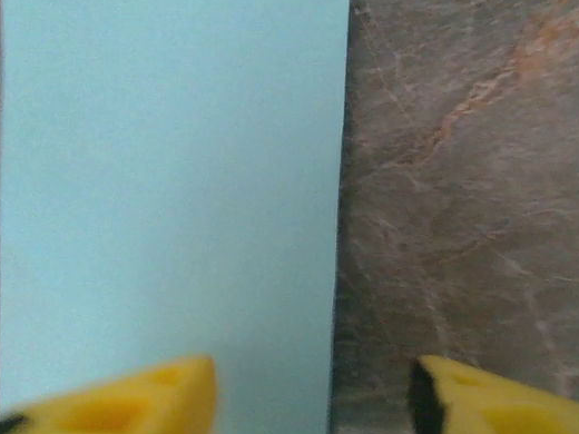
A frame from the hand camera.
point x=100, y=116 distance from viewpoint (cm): 11.4
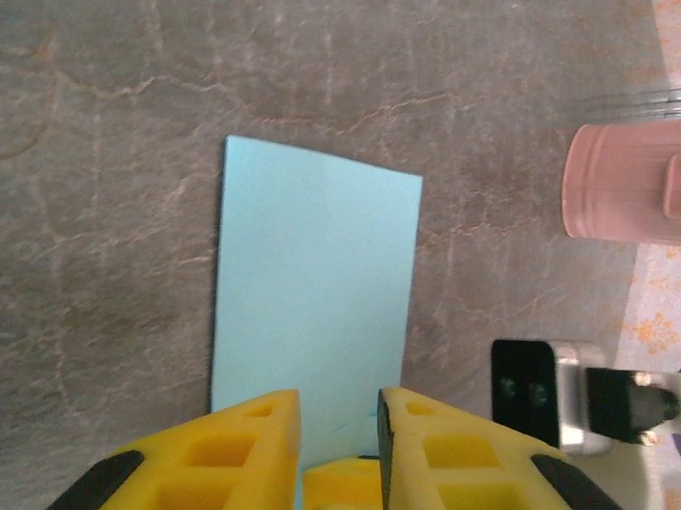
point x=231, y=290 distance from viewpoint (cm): 12.2
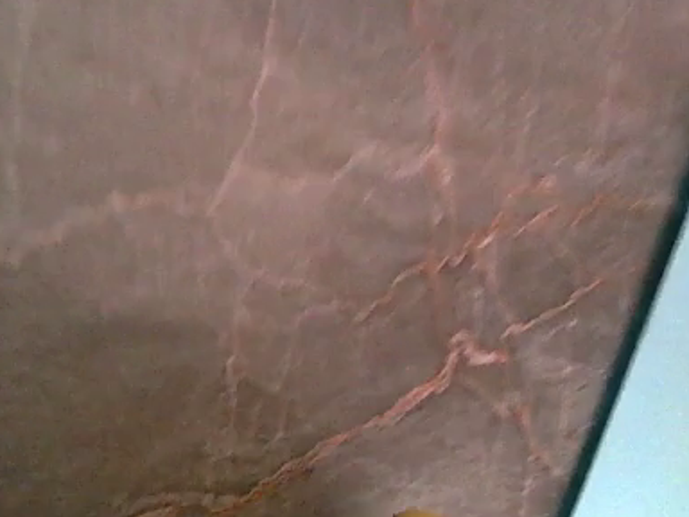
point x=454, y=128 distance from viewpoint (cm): 9.3
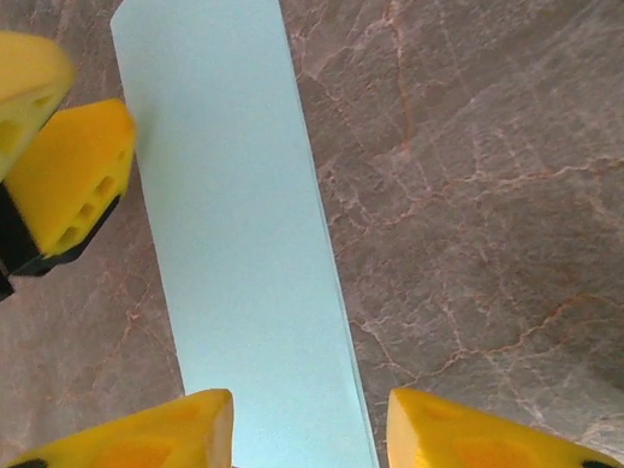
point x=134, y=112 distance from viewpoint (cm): 21.4
